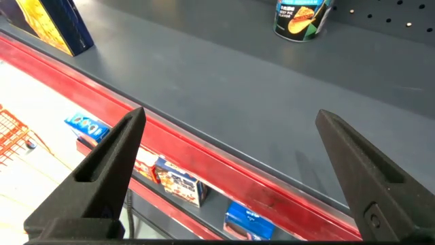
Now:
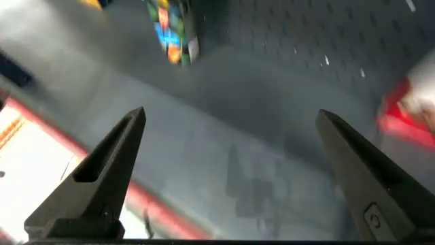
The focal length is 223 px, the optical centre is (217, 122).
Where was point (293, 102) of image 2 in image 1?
out of view
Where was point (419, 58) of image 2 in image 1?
out of view
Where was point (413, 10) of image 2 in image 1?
out of view
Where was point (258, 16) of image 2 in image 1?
out of view
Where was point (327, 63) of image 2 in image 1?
out of view
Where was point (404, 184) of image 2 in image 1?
on the gripper
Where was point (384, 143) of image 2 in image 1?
out of view
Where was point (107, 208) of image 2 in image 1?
on the gripper
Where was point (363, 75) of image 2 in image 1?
out of view
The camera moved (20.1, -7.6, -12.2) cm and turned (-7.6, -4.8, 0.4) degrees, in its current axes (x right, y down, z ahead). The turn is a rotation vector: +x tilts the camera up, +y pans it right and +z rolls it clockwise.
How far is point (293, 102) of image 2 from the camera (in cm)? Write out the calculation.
Match in image 1: out of view, so can't triangulate
Depth by eye ≈ 36.4 cm
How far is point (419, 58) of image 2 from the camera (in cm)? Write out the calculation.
Match in image 1: out of view, so can't triangulate
Depth by eye ≈ 26.7 cm
